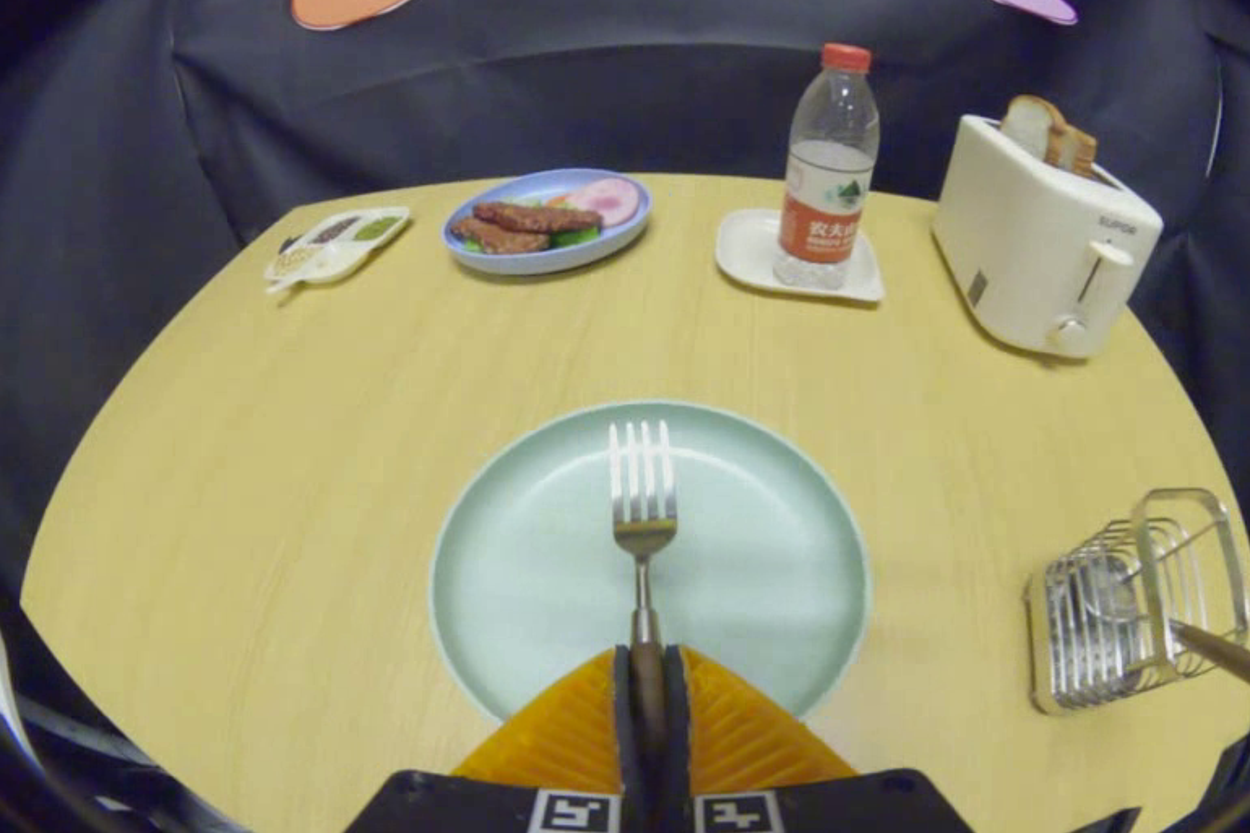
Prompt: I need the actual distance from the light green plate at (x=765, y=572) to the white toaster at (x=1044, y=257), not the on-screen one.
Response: 322 millimeters

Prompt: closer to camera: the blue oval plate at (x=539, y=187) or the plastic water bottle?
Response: the plastic water bottle

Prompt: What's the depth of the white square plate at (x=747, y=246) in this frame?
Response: 451 millimeters

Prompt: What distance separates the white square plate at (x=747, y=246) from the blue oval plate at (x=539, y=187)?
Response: 258 millimeters

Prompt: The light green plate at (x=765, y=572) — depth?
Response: 249 millimeters

